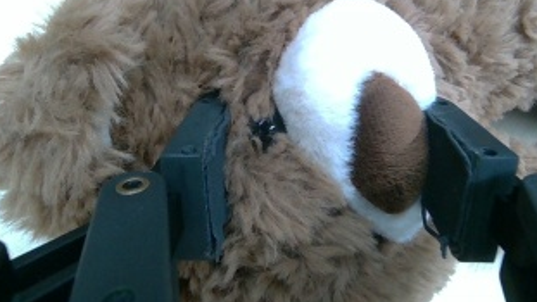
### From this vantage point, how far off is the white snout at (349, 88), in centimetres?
10.1 centimetres.

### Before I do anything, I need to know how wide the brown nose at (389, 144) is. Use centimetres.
1.8 centimetres.

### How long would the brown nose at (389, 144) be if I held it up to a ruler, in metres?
0.035 metres.

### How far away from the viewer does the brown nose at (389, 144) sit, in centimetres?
9.6 centimetres.

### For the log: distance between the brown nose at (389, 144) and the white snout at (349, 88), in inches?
0.7 inches.

